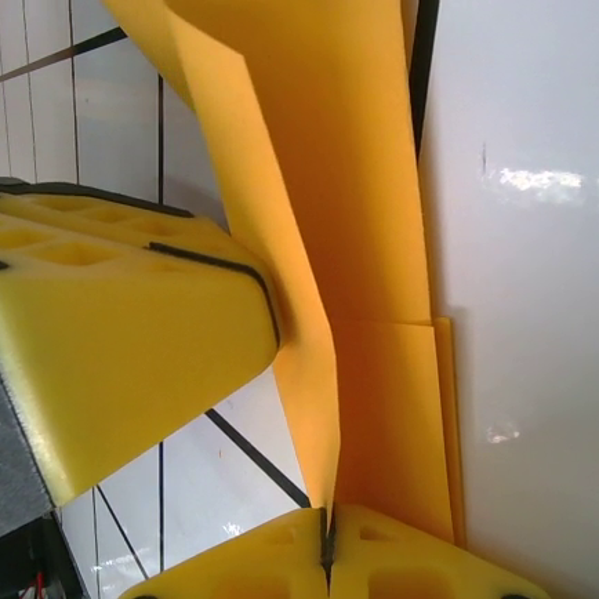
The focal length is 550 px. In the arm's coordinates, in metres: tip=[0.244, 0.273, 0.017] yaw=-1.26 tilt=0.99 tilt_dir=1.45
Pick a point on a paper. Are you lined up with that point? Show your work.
Paper: at (331, 235)
Spot straight below the gripper: (367, 524)
Offset right in the picture ≈ 0.001 m
Offset up in the picture ≈ 0.051 m
Picture right, in the arm's axes = (cos(yaw), sin(yaw)) = (cos(-1.26), sin(-1.26)) = (0.306, -0.952)
Picture up, in the arm's axes = (-sin(yaw), cos(yaw)) = (0.952, 0.306)
Move = offset right · picture right + offset up · picture up = 0.001 · (0.306, -0.952) + 0.051 · (0.952, 0.306) = (0.049, 0.015) m
New position = tip + move = (0.244, 0.273) + (0.049, 0.015) = (0.293, 0.288) m
Distance to move = √(0.049² + 0.015²) = 0.051 m
Lined up (within 0.02 m)? 0.051 ≥ 0.02, so no
